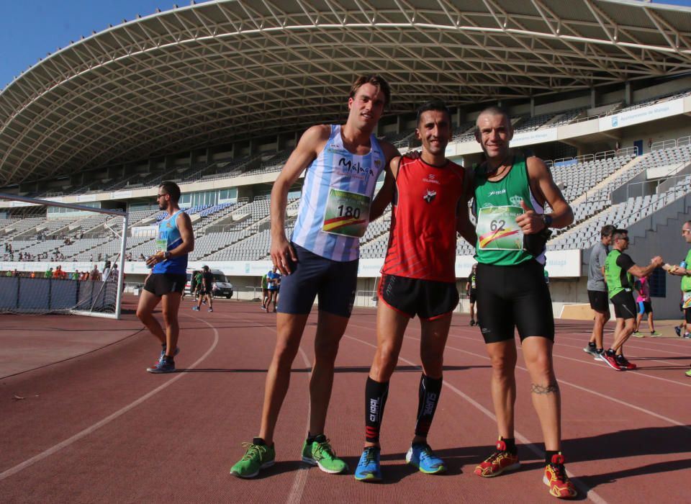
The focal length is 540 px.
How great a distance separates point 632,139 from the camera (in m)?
33.2

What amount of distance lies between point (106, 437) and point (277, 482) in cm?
133

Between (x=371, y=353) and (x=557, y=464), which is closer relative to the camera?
(x=557, y=464)

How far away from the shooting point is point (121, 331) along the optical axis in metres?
10.5

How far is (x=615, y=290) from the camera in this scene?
25.2 feet

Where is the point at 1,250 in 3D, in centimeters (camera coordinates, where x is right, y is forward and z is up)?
(-3287, 5188, 10)

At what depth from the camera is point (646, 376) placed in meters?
6.74

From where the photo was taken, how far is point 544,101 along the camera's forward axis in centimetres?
4050

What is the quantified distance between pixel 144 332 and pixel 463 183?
8948mm

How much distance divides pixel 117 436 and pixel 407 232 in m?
2.22

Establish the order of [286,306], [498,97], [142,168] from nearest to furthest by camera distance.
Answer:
[286,306] < [498,97] < [142,168]

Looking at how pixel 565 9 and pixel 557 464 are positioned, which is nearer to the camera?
pixel 557 464

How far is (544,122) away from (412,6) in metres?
14.1

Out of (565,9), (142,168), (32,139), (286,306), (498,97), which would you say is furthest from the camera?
(142,168)

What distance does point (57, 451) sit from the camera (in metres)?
3.07

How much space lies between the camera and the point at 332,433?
3.73 m

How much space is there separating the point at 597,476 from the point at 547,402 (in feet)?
1.69

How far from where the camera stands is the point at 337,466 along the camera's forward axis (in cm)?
287

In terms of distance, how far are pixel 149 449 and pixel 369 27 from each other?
30.3 metres

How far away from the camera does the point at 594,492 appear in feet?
8.82

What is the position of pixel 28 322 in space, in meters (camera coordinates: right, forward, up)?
(-6.75, 11.55, -1.49)

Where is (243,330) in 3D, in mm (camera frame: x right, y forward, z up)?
(-2320, 12359, -1779)
